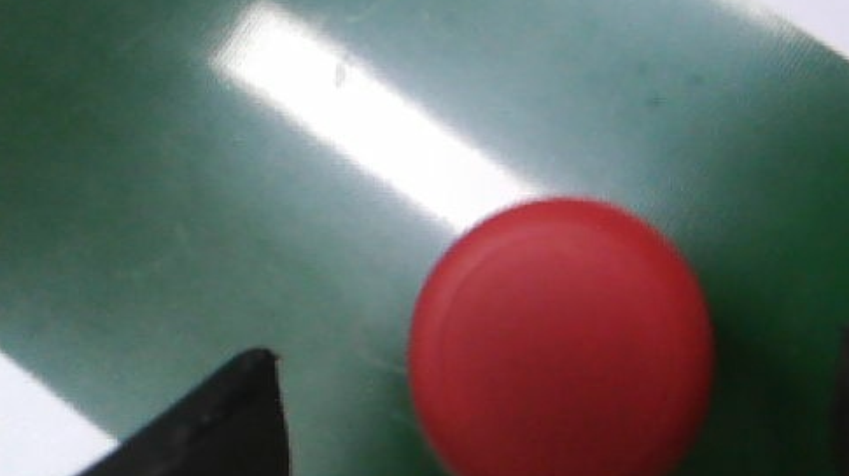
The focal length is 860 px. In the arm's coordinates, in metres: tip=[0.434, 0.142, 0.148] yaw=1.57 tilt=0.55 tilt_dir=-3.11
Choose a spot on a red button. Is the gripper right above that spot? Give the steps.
Red button: pixel (561, 352)
Where the gripper would land: (571, 407)
Error right in the image ≈ -0.002 m
Error up in the image ≈ 0.007 m
Image right, in the arm's axes = (cos(yaw), sin(yaw)) = (cos(1.57), sin(1.57)) = (0.001, 1.000)
Image up, in the arm's axes = (-sin(yaw), cos(yaw)) = (-1.000, 0.001)
Move = error right × image right + error up × image up = -0.002 × (0.001, 1.000) + 0.007 × (-1.000, 0.001) = (-0.007, -0.002) m
New position = tip + move = (0.434, 0.142) + (-0.007, -0.002) = (0.427, 0.140) m
Distance to move = √((-0.007)² + (-0.002)²) = 0.007 m
Lined up (within 0.02 m)? 0.007 < 0.02, so yes
